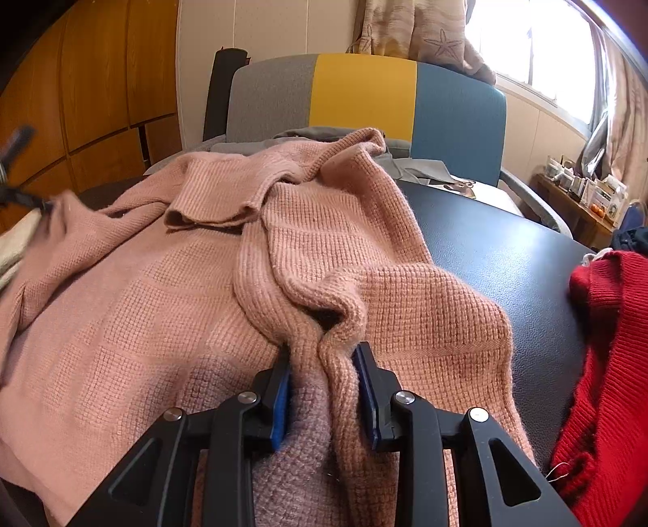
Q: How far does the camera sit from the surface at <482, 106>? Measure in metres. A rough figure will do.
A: approximately 0.60 m
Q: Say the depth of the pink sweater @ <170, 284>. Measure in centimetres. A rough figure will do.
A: approximately 15 cm
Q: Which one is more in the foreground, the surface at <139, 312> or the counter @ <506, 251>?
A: the surface at <139, 312>
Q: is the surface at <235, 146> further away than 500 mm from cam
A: yes
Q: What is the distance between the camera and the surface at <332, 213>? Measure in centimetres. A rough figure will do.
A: approximately 20 cm
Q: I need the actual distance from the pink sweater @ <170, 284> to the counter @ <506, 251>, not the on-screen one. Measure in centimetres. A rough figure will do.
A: approximately 36 cm
